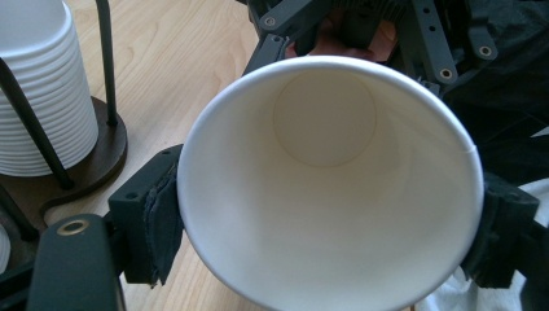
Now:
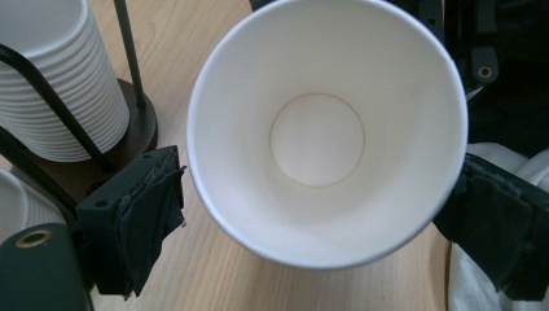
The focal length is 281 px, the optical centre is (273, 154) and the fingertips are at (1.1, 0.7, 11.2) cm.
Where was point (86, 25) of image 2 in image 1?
[67, 34]
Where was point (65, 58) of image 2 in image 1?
[41, 64]
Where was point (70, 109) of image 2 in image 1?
[38, 117]
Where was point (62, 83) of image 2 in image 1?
[34, 88]
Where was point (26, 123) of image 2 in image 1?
out of view
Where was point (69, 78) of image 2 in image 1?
[42, 84]
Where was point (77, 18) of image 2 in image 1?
[59, 27]
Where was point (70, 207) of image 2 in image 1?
[20, 225]
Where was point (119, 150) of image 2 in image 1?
[84, 167]
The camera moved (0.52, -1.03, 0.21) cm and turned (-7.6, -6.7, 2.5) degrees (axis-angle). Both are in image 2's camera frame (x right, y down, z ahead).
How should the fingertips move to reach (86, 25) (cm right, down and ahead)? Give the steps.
Match in image 1: (67, 34)
Lens distortion: small
Without the rotation = (67, 34) rotated by (7.6, 6.7, -2.5) degrees = (97, 7)
Shift in y = 7 − 25 = -18 px
Pixels from centre = 7 − 154 = -147 px
Depth = (focal length × move down − pixels from centre × move ahead) / shift = (281 × (-1.03) − (-147) × 0.21) / (-18) = (-289.43 − (-30.87)) / (-18) = -258.56 / (-18) = 14.4 cm
Right of the camera ≈ -9.7 cm
Down from the camera ≈ -6.7 cm
Offset = (right, down, depth) − fingertips = (-9.7, -6.7, 14.4) − (1.1, 0.7, 11.2) = (-10.8, -7.4, 3.2) cm
Would closing now pinch that exact spot? no
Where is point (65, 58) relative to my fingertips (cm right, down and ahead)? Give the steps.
Match in image 1: (41, 64)
Lens distortion: small
Without the rotation = (41, 64) rotated by (7.6, 6.7, -2.5) degrees = (78, 40)
Shift in y = 40 − 58 = -18 px
Pixels from centre = 40 − 154 = -114 px
Depth = (focal length × move down − pixels from centre × move ahead) / shift = (281 × (-1.03) − (-114) × 0.21) / (-18) = (-289.43 − (-23.94)) / (-18) = -265.49 / (-18) = 14.7 cm
Right of the camera = (x − centre x) × depth / focal length = (65 − 273) × 14.7 / 281 = -10.9 cm
Down from the camera = (y − centre y) × depth / focal length = (58 − 154) × 14.7 / 281 = -5.0 cm
Offset = (right, down, depth) − fingertips = (-10.9, -5.0, 14.7) − (1.1, 0.7, 11.2) = (-12.0, -5.7, 3.5) cm
Would closing now pinch that exact spot? no
